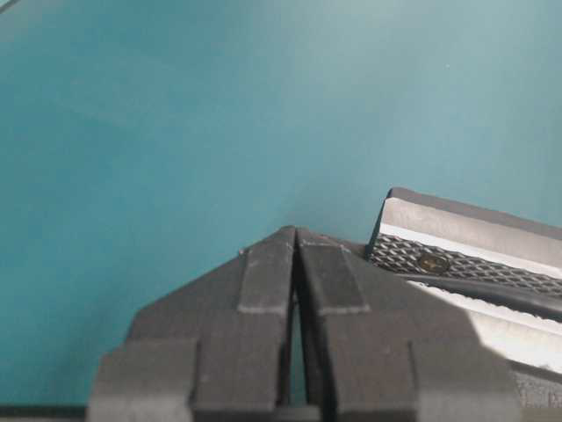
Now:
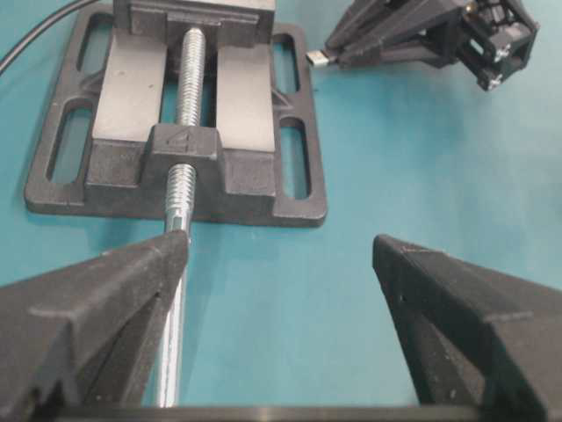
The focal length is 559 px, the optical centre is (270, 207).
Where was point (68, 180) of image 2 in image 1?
out of view
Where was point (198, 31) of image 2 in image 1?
out of view
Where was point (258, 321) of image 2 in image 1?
out of view
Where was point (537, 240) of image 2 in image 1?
out of view
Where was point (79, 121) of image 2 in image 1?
out of view
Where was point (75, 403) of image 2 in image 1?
on the gripper
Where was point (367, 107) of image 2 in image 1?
out of view
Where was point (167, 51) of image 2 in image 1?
out of view
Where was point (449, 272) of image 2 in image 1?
on the gripper
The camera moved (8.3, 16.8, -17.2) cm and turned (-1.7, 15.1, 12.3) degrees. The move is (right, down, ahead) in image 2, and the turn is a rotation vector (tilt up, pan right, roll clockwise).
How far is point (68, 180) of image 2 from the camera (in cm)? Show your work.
Match in image 1: out of view, so can't triangulate
Depth by eye ≈ 32.6 cm
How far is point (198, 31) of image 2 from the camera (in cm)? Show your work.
Match in image 1: out of view, so can't triangulate
Depth by eye ≈ 36.0 cm
